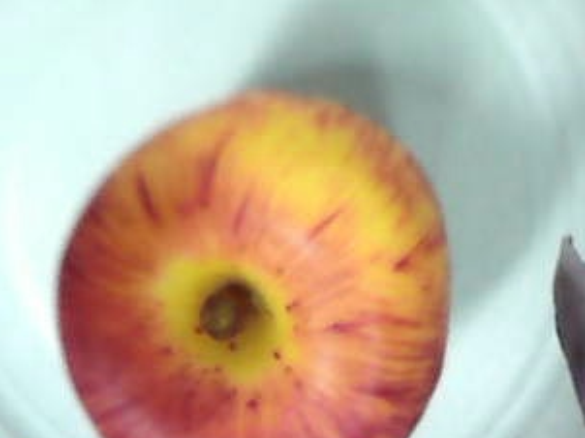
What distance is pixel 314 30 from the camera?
7.68 inches

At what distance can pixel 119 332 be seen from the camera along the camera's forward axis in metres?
0.133

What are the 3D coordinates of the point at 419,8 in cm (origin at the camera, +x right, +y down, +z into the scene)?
(2.8, -4.7, 19.1)

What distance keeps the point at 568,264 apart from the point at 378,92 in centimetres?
7.4

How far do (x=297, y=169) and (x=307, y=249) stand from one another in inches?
0.47

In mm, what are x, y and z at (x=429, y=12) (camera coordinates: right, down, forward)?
(30, -46, 191)

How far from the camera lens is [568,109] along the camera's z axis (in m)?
0.187

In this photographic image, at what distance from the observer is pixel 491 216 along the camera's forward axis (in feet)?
0.646

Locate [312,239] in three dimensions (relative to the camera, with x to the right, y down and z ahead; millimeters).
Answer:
(3, 3, 128)

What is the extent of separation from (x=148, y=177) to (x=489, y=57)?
9.1 cm

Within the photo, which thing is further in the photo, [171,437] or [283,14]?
[283,14]

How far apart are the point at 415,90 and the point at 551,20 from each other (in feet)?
0.106

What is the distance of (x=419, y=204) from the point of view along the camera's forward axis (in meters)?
0.135

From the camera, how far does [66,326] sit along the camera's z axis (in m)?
0.138

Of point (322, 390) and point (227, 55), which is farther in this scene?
point (227, 55)

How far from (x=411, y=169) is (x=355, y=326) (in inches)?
1.08

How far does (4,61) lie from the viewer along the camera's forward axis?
0.199m

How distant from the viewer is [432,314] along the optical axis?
5.21 inches

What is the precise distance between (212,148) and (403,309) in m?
0.037

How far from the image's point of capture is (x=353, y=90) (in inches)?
7.79

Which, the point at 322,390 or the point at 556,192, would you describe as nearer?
the point at 322,390
